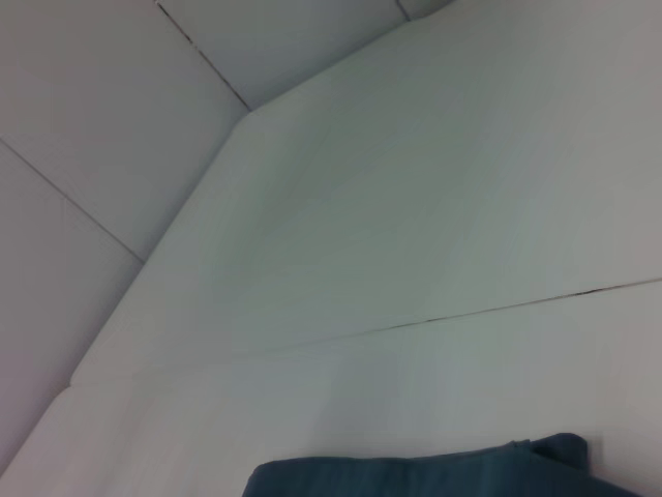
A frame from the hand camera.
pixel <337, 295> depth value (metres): 0.552
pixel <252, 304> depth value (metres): 0.644
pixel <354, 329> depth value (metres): 0.502
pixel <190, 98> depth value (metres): 1.106
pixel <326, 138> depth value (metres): 0.833
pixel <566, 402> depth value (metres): 0.336
